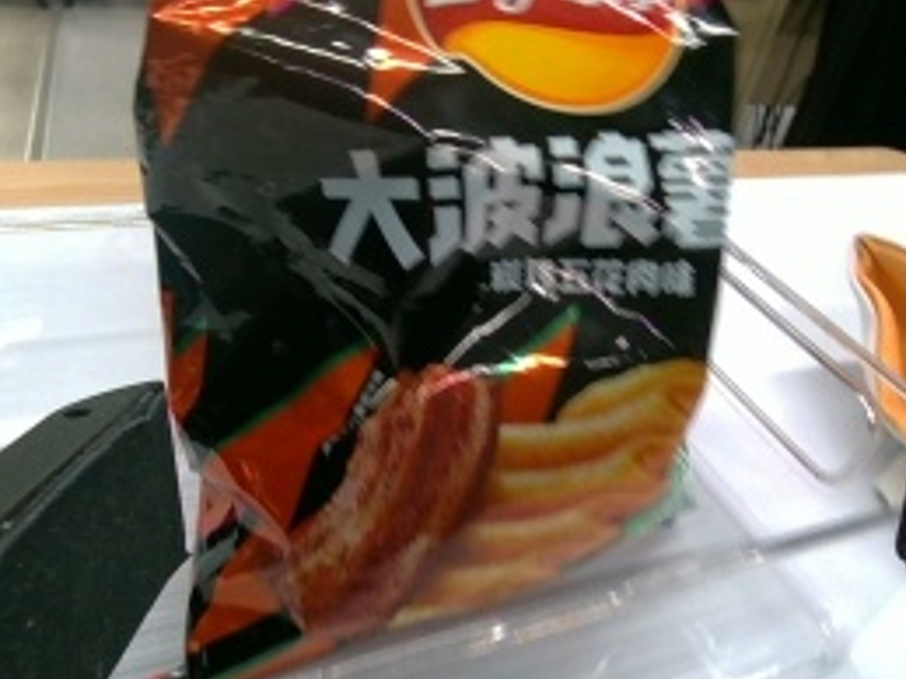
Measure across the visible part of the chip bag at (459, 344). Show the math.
True size ≈ 11.3 cm
Edge pixels: (169, 344), (708, 344)
Apparent size = 708 - 169 = 539 px
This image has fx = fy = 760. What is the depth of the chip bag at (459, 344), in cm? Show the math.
Depth = focal length · true size / apparent size = 760 · 11.3 / 539 = 15.9 cm
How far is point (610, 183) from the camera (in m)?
0.148
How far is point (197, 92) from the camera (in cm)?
14.0
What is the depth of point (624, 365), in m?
0.158
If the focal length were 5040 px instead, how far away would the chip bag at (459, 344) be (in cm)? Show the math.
Depth = focal length · true size / apparent size = 5040 · 11.3 / 539 = 105.7 cm
